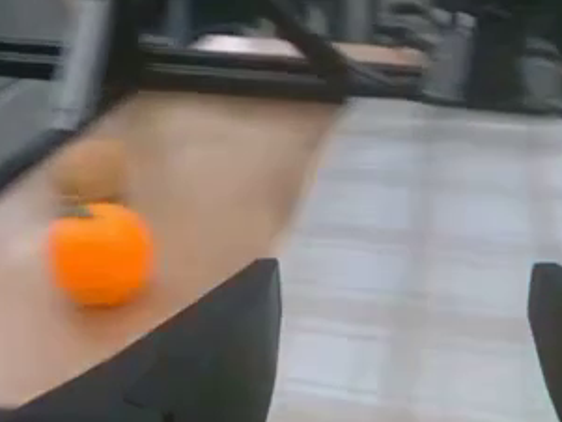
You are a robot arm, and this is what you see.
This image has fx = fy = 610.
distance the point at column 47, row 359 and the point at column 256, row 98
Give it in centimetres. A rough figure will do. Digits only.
35

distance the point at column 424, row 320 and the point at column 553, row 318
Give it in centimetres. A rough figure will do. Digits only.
23

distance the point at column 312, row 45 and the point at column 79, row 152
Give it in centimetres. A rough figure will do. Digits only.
24

